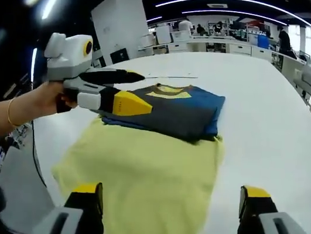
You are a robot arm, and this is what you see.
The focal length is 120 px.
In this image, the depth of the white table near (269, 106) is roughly 22.1 cm.
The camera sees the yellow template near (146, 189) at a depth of 16.3 cm.
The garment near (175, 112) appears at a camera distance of 28.0 cm.
